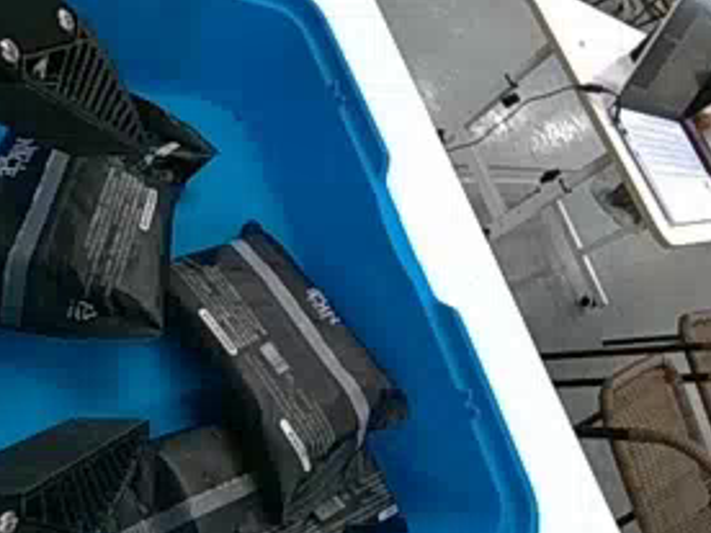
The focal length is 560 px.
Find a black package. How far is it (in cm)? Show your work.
Pixel: (312, 395)
Edge pixels: (229, 246), (344, 465)
Size in the image = sqrt((344 - 229)^2 + (465 - 246)^2) = 247 px
True size ≈ 11.5 cm
Distance = focal length * true size / size in the image = 560 * 11.5 / 247 = 26.1 cm
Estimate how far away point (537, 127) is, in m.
2.554
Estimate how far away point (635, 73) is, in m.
0.968
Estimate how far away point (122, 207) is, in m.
0.217
